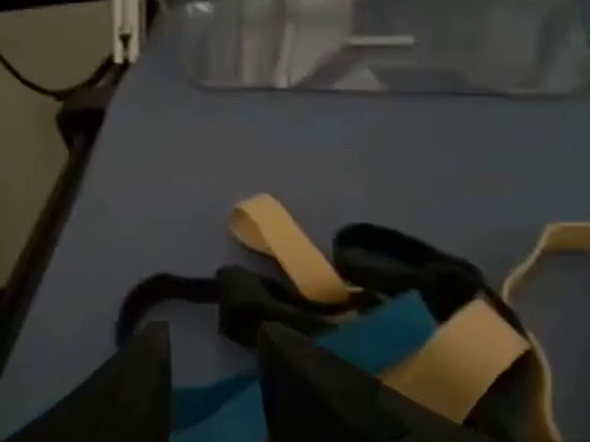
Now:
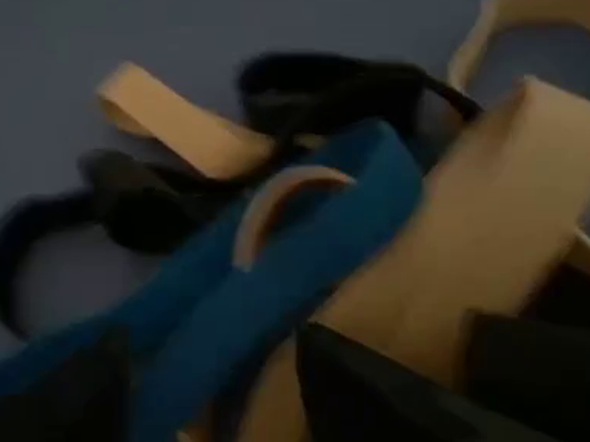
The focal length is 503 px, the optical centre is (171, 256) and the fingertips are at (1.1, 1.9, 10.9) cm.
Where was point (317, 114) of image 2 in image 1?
[393, 284]
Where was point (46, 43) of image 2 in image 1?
[196, 151]
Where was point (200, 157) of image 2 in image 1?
[302, 278]
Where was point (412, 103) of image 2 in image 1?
[466, 300]
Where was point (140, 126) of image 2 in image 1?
[264, 243]
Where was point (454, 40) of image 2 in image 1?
[514, 258]
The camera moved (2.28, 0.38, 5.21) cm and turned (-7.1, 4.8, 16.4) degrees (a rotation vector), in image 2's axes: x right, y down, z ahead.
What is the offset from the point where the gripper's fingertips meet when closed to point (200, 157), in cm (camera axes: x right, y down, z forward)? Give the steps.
In image 1: (302, 278)
Lens distortion: small
Without the rotation = (302, 278) rotated by (7.1, -4.8, -16.4) degrees = (251, 185)
Disparity in x = 251 - 200 = 51 px
Pixels from centre = 251 - 171 = 80 px
Depth = (focal length × move right - pixels from centre × move ahead) / disparity = (503 × 2.28 - 80 × 5.21) / 51 = (1146.84 - 416.8) / 51 = 730.04 / 51 = 14.3 cm
Right of the camera = (x - centre x) × depth / focal length = (200 - 171) × 14.3 / 503 = 0.8 cm
Down from the camera = (y - centre y) × depth / focal length = (157 - 256) × 14.3 / 503 = -2.8 cm
Offset = (right, down, depth) - fingertips = (0.8, -2.8, 14.3) - (1.1, 1.9, 10.9) = (-0.3, -4.7, 3.4) cm
Between the fingers? no
